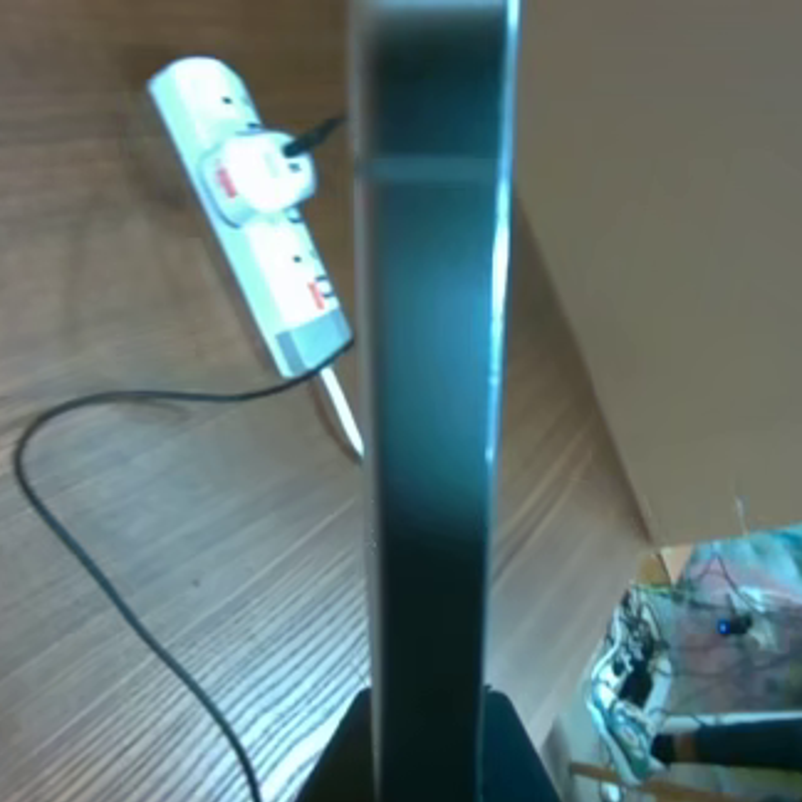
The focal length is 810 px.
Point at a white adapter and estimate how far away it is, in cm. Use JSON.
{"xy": [248, 176], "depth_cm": 47.0}
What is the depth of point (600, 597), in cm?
81.4
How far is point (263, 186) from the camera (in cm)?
47.6
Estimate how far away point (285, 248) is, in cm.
52.1
